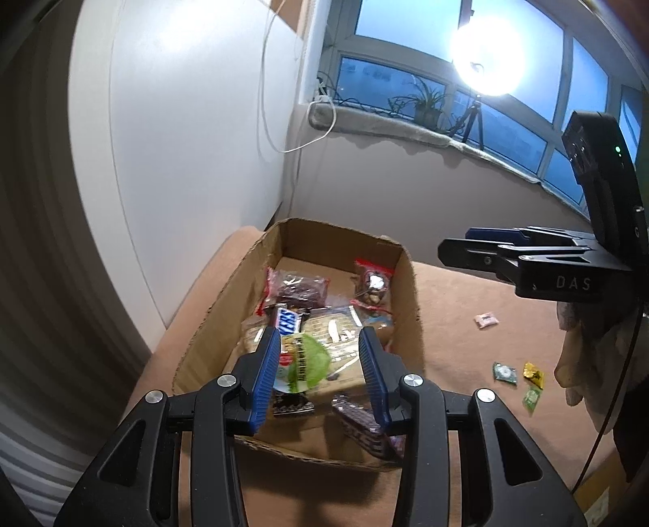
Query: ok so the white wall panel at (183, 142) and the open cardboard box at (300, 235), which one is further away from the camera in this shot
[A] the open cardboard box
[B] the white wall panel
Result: A
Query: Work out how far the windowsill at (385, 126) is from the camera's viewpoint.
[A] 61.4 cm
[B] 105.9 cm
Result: A
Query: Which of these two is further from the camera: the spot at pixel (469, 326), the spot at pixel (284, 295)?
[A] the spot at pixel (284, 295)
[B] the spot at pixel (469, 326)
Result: B
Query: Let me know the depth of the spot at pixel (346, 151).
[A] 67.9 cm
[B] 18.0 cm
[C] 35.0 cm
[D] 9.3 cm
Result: A
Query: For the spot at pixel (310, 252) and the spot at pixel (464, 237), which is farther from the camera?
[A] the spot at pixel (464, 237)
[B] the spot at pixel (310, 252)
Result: A
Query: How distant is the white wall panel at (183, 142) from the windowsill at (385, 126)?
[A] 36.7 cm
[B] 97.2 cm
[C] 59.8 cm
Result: C
